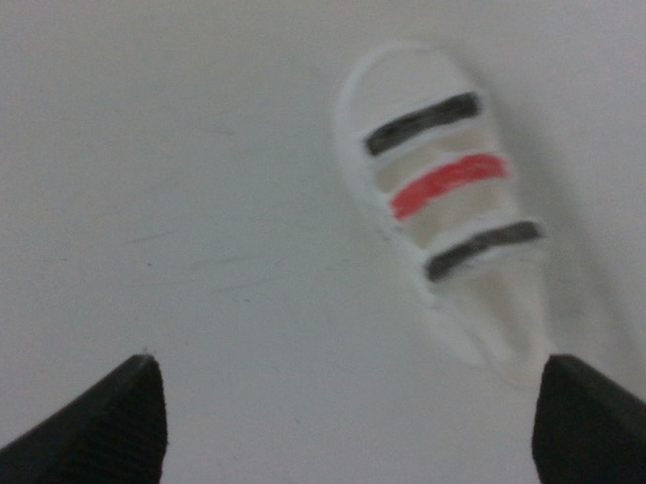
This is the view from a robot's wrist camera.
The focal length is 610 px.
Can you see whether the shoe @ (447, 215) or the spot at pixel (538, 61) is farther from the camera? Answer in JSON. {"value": "spot at pixel (538, 61)"}
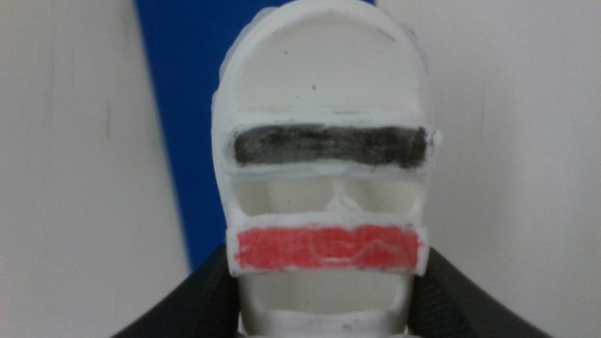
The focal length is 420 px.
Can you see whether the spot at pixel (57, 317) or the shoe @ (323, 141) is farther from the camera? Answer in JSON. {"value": "spot at pixel (57, 317)"}
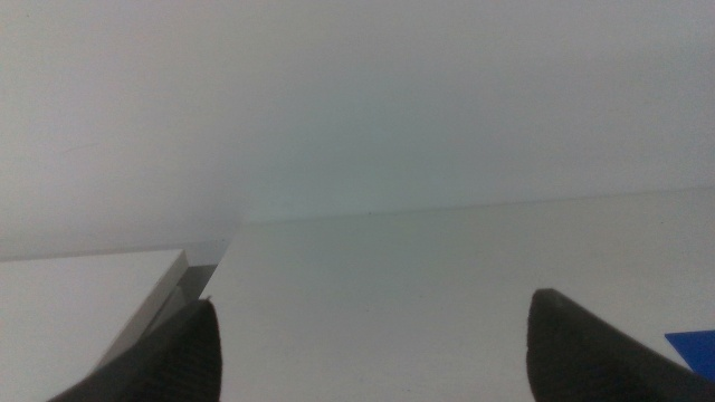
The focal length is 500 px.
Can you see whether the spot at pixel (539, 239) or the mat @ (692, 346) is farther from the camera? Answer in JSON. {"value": "spot at pixel (539, 239)"}
